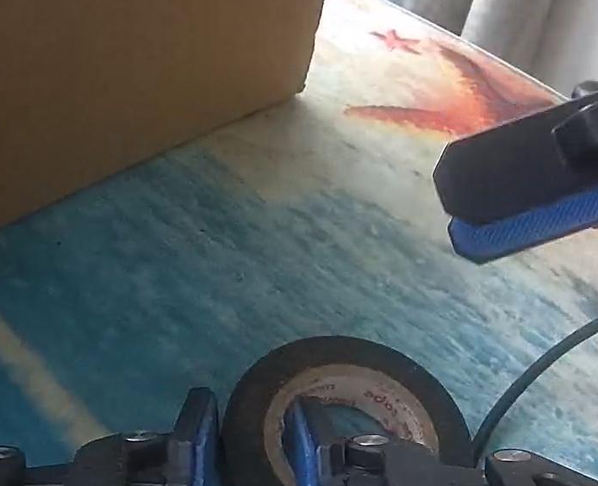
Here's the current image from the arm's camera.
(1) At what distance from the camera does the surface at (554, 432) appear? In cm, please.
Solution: ~17.5cm
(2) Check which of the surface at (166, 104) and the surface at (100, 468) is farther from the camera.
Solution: The surface at (166, 104)
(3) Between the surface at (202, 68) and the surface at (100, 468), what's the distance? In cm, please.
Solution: ~16.0cm
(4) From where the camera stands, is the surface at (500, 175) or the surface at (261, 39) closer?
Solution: The surface at (500, 175)
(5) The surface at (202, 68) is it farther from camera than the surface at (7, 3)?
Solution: Yep
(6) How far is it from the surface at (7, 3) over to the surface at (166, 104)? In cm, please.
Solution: ~8.0cm
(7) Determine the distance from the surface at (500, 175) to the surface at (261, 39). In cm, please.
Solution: ~13.0cm
